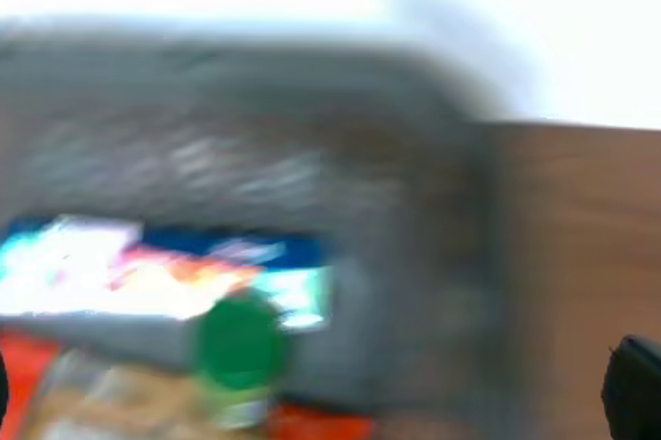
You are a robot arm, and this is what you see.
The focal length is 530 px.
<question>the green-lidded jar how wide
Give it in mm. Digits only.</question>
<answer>60</answer>
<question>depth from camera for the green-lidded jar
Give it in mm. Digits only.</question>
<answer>377</answer>
